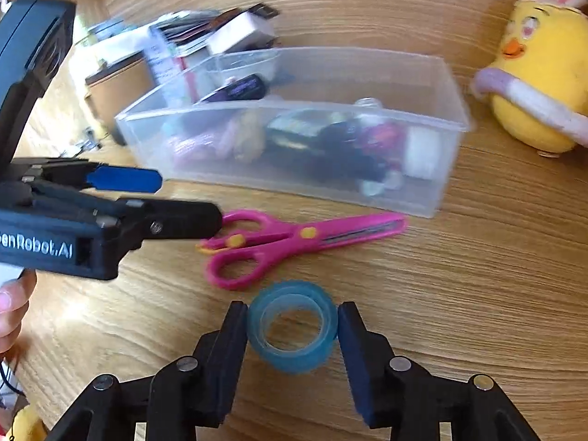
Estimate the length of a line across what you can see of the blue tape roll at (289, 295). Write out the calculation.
Real size: about 4.0 cm
Opposite edges: (292, 280), (292, 373)
Size in pixels = 373 - 280 = 93 px
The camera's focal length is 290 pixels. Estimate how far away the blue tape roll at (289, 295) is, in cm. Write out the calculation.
Depth = focal length * real size / size in pixels = 290 * 4.0 / 93 = 12.5 cm
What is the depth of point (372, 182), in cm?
17.1
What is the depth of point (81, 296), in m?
0.173
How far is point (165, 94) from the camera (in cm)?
23.3
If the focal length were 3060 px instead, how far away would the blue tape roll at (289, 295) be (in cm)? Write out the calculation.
Depth = focal length * real size / size in pixels = 3060 * 4.0 / 93 = 131.6 cm
